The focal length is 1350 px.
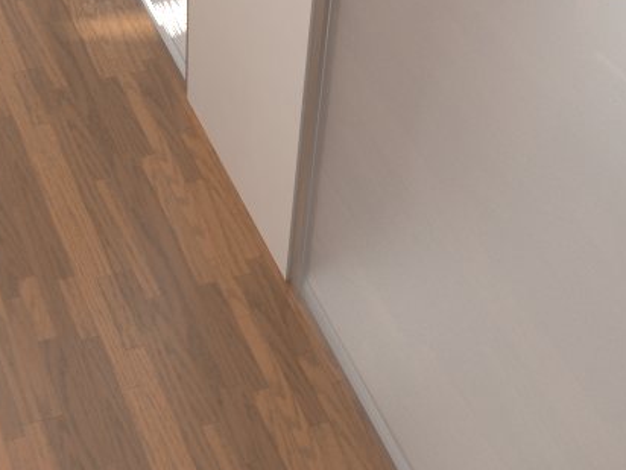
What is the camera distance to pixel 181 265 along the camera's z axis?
10.5 feet

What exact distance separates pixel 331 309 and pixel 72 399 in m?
0.60

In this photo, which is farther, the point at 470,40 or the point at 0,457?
the point at 0,457

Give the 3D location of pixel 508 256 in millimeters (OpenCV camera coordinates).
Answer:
(308, 33, 2154)

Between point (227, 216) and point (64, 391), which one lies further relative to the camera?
point (227, 216)

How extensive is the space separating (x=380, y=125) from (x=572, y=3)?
73 centimetres

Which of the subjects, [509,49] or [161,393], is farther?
[161,393]

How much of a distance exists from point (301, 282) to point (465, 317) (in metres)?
0.85

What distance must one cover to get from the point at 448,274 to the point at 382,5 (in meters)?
0.49

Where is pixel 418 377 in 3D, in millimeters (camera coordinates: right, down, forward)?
(203, 275, 2623)

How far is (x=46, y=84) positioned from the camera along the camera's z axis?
3.63 m

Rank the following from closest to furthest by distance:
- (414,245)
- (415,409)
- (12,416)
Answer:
(414,245) < (415,409) < (12,416)

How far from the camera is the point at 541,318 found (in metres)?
2.10

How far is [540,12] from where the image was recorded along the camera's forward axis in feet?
6.19

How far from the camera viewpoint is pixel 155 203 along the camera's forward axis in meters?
3.35

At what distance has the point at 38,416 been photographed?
9.42 feet

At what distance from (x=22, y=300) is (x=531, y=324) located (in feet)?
4.57

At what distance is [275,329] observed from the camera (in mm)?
3091

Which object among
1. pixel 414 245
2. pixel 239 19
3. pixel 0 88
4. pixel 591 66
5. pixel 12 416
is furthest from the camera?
pixel 0 88

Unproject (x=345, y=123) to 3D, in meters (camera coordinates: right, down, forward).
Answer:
(0.06, -0.22, 2.66)

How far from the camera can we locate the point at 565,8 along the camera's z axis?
1824mm

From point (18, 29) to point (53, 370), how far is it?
124 centimetres

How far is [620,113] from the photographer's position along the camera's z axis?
5.79 feet
